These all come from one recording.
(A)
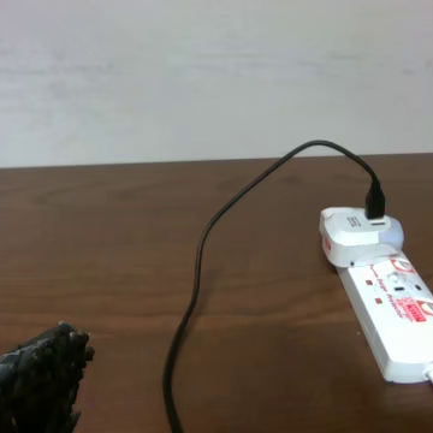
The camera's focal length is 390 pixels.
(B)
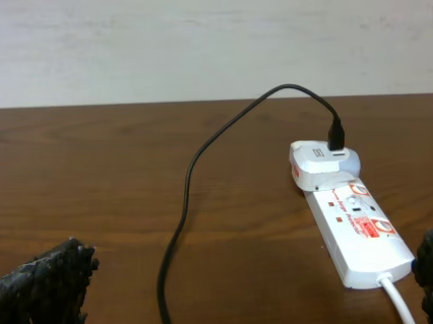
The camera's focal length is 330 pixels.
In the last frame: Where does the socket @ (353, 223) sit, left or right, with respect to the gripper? Right
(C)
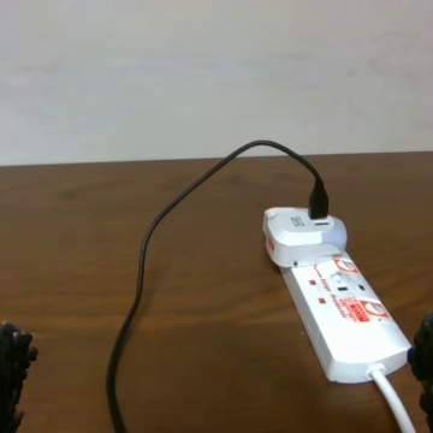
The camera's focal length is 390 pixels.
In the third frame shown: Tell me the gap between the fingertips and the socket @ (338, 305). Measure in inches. 9.4 in
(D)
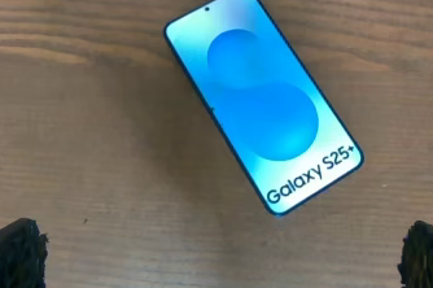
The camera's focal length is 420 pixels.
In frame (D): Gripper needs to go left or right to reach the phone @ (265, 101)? Right
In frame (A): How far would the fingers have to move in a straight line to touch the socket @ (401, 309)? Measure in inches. 9.3 in
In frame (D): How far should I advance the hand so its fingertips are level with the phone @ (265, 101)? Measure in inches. 7.6 in
